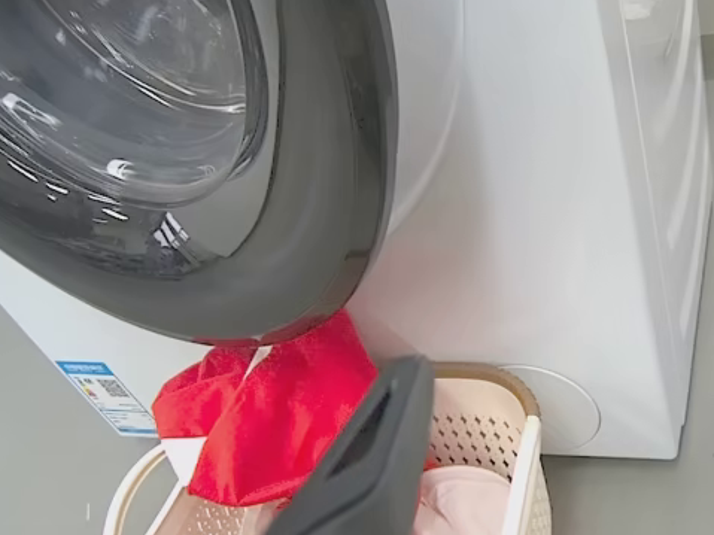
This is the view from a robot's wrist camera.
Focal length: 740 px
How far back from the lens is the spot at pixel [48, 17]?
Answer:
The depth is 588mm.
Is the spot at pixel [605, 316] nearer the camera than the spot at pixel [30, 349] is?
Answer:
yes
Please estimate how far the spot at pixel [212, 310] lies from the spot at pixel [532, 43].
Answer:
It's about 280mm.
